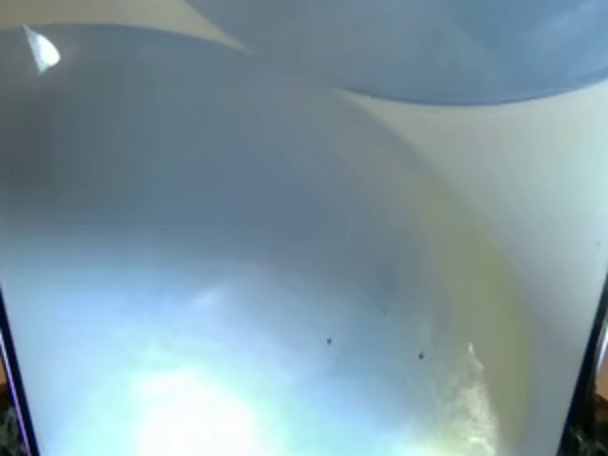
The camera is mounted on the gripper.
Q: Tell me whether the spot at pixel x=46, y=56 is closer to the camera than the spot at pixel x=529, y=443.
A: yep
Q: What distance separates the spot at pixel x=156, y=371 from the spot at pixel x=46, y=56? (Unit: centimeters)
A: 4.1 cm
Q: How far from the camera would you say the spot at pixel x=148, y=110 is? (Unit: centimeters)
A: 6.8 cm
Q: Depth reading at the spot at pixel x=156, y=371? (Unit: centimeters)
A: 8.4 cm
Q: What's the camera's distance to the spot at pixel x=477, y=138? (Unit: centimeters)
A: 6.7 cm
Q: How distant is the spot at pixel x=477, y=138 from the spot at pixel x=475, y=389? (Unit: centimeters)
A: 3.4 cm
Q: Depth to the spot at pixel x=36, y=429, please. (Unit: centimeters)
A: 8.9 cm
